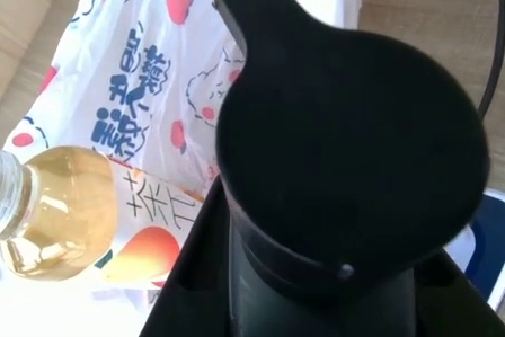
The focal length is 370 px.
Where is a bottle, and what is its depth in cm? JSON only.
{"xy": [82, 219], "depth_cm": 16.9}
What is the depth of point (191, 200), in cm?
23.8
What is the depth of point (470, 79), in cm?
22.3
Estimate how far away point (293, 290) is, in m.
0.062
